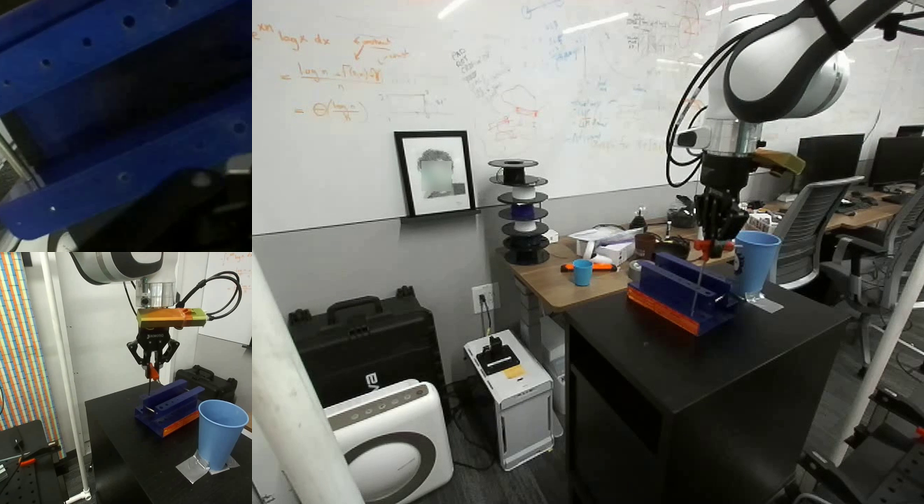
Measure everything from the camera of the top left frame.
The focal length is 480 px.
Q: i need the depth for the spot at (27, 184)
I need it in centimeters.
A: 31.6 cm
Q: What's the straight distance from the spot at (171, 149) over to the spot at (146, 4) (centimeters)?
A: 7.9 cm
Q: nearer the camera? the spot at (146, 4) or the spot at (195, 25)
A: the spot at (146, 4)
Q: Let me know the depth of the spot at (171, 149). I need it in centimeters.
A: 26.5 cm
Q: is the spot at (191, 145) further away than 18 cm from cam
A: yes
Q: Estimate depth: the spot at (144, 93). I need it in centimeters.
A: 33.9 cm
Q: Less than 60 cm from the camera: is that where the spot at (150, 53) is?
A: yes
